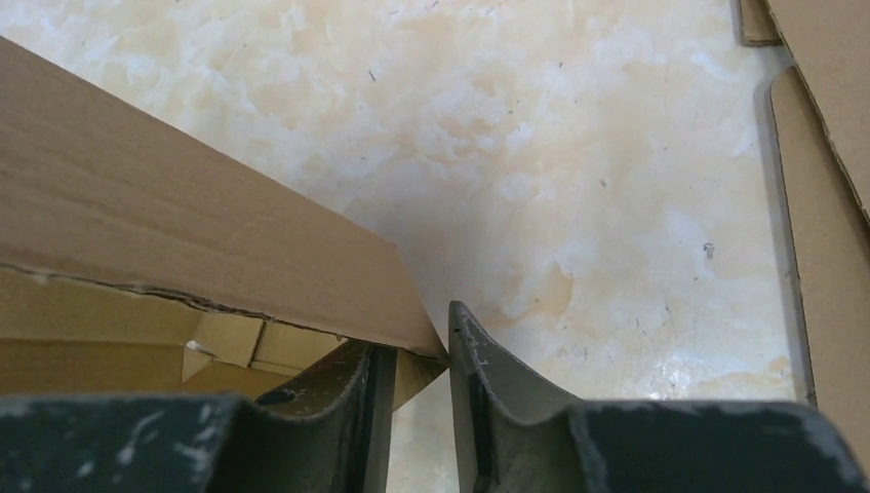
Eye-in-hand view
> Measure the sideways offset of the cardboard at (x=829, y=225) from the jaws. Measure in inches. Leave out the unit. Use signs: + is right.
+5.3
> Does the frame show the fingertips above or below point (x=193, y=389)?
above
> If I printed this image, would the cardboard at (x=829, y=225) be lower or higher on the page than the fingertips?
higher
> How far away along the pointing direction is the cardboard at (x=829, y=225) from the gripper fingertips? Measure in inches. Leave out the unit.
0.7
